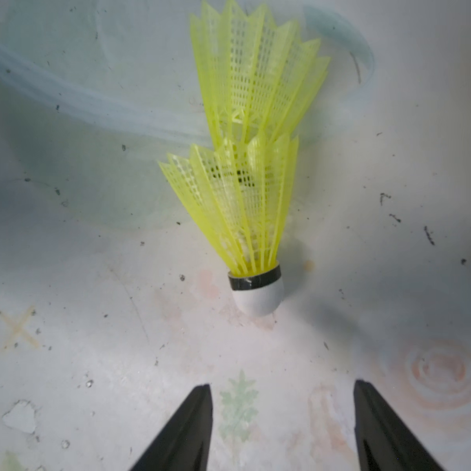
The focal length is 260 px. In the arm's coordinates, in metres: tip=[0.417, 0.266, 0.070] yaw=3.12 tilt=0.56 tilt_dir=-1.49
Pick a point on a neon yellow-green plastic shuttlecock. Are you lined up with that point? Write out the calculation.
Neon yellow-green plastic shuttlecock: at (262, 72)
Spot straight below the gripper: (282, 349)
Error right in the picture ~ -0.008 m
Error up in the picture ~ 0.127 m
Picture right, in the arm's axes = (cos(yaw), sin(yaw)) = (cos(3.12), sin(3.12)) = (-1.000, 0.022)
Picture up, in the arm's axes = (-sin(yaw), cos(yaw)) = (-0.022, -1.000)
Move = error right * picture right + error up * picture up = -0.008 * (-1.000, 0.022) + 0.127 * (-0.022, -1.000) = (0.005, -0.127) m
Target = tip + move = (0.417, 0.266) + (0.005, -0.127) = (0.422, 0.139) m
Distance to move = sqrt(0.005**2 + (-0.127)**2) = 0.127 m
Lined up (within 0.02 m)? 0.127 >= 0.02, so no
